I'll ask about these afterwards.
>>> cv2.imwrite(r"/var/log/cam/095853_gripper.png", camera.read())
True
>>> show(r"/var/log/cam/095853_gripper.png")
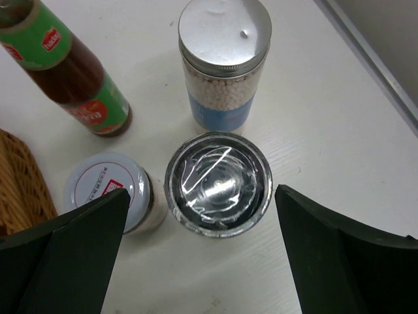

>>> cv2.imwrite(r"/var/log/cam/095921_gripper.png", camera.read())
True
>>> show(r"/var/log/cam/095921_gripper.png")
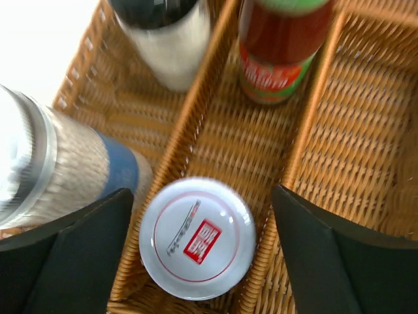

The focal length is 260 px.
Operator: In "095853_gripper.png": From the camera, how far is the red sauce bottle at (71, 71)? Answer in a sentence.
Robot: Looking through the camera, the red sauce bottle at (71, 71) is about 189 mm away.
